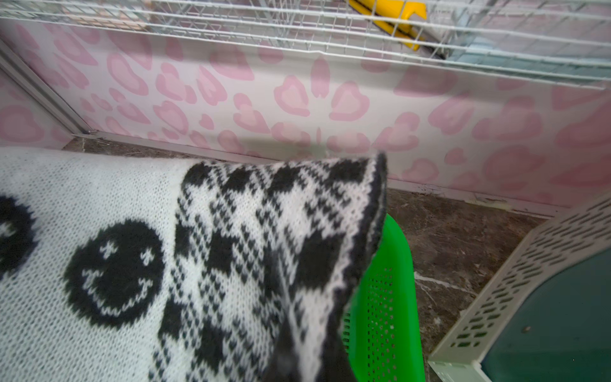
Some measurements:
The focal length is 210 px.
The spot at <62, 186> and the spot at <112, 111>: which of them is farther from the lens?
The spot at <112, 111>

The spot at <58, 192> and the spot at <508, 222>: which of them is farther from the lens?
The spot at <508, 222>

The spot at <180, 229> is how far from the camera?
147 mm

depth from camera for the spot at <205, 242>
139 mm

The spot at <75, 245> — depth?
145 mm

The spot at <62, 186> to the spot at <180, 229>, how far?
91 mm

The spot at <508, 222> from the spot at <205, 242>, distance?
441 mm

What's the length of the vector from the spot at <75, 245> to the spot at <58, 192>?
39 mm

